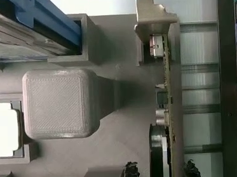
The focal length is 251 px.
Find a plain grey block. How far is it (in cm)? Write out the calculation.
Location: (59, 102)
Endpoints: (64, 68), (66, 138)
Span in pixels = √((66 - 64)² + (138 - 68)²) = 70 px
Real span ≈ 2.8 cm
Distance from the camera = focal length · real span / span in pixels = 251 · 2.8 / 70 = 10.0 cm
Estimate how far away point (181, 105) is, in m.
0.24
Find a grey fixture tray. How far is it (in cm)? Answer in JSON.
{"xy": [118, 134], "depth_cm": 24.2}
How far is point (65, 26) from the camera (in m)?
0.17
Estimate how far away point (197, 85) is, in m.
0.24
